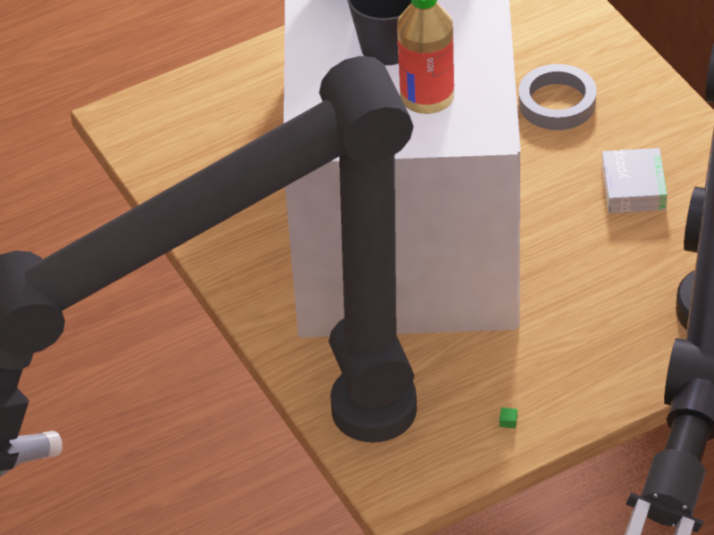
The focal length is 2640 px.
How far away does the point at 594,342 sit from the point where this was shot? Approximately 3.25 meters
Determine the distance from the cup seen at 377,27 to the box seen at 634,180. Approximately 0.48 meters
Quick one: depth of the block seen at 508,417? Approximately 3.16 meters
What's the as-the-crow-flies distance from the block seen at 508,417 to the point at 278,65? Approximately 0.71 meters
